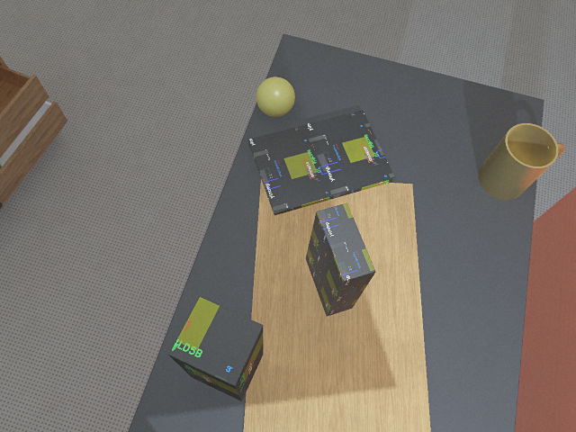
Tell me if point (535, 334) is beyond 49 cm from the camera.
Yes.
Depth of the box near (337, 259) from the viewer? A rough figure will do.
~59 cm.
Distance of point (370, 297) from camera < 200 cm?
Yes.
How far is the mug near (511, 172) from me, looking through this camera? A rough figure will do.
~77 cm.
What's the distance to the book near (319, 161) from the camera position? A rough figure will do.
~84 cm.
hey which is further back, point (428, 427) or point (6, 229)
Point (6, 229).
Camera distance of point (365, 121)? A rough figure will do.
~88 cm.
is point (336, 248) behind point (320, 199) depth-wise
No.
